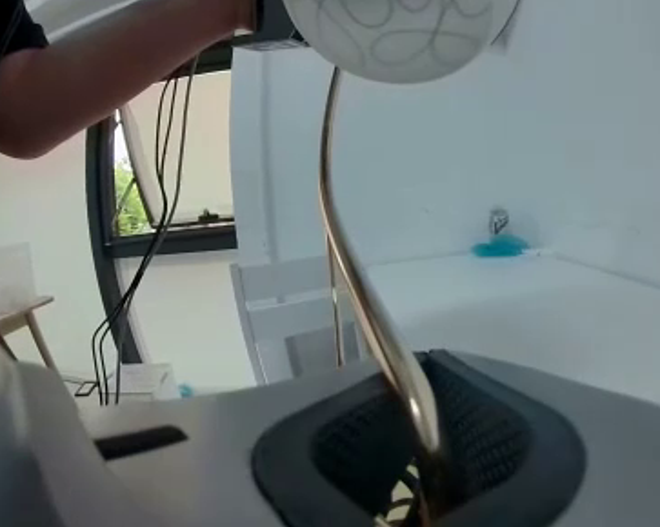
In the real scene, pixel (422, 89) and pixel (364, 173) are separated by 369 millimeters, point to point.
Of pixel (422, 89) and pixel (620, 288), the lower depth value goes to pixel (620, 288).
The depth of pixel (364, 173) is 887 millimeters.
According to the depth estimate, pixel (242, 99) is 851 millimeters from the camera.
